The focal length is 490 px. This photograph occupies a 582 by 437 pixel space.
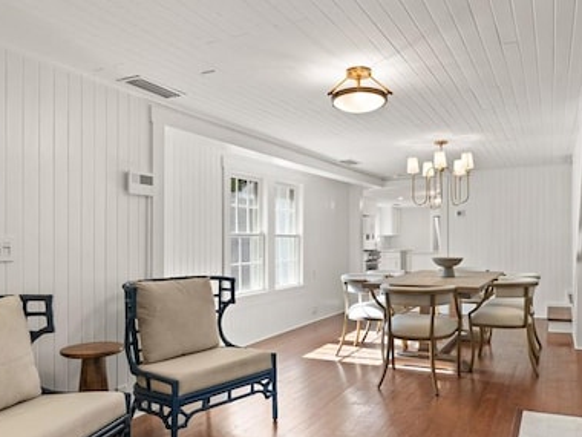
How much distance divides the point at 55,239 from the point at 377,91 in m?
2.20

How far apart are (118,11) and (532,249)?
6.77 metres

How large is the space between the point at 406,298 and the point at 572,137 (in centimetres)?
290

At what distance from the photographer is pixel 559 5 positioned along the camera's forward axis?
7.45 ft

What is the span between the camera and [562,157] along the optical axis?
21.1 ft

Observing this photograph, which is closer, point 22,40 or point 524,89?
point 22,40

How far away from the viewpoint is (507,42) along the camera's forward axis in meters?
2.70

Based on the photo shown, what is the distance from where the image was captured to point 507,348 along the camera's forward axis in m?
5.19

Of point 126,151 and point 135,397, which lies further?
point 126,151

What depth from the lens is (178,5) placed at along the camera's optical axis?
2424 millimetres

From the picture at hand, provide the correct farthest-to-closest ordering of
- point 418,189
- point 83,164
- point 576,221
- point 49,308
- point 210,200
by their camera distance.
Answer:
1. point 418,189
2. point 210,200
3. point 576,221
4. point 83,164
5. point 49,308

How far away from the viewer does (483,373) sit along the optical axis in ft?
14.0

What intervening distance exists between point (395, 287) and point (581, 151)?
6.80ft

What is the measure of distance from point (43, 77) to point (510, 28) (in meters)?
2.71

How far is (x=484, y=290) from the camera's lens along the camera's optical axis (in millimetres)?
4623

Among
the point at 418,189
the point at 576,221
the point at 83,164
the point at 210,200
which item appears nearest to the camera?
the point at 83,164

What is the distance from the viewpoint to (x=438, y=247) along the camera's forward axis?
8.26 meters

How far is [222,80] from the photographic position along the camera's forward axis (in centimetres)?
347

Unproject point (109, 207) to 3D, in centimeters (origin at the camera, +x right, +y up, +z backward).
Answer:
(-124, 6, -358)

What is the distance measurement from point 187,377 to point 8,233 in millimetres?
1287

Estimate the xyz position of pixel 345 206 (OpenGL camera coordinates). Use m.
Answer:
(0.98, 0.20, -8.60)

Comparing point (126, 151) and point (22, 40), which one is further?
point (126, 151)

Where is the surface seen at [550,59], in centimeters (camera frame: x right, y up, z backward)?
(160, 98, -293)
